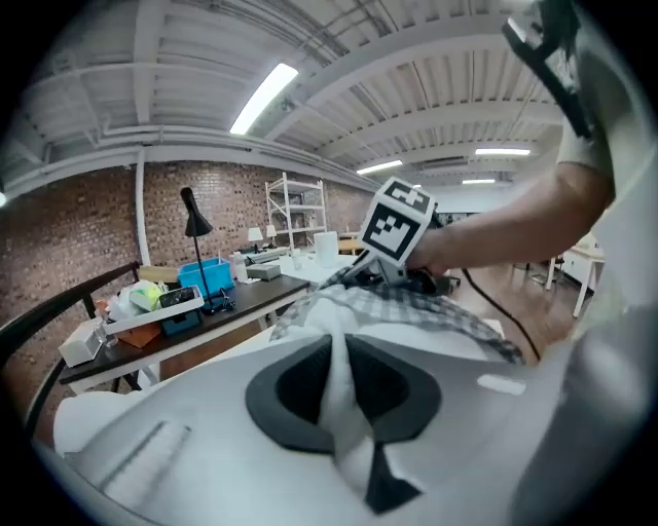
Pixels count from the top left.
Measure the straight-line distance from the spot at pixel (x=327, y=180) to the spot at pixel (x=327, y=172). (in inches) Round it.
About 9 in.
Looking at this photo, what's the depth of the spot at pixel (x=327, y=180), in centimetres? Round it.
The depth is 401 cm.
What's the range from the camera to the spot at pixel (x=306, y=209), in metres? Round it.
The spot at pixel (x=306, y=209) sits about 2.95 m away.
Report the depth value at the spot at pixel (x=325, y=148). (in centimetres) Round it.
About 316 cm.
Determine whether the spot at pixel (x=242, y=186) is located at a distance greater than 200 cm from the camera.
yes
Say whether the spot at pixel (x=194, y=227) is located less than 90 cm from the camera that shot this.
yes
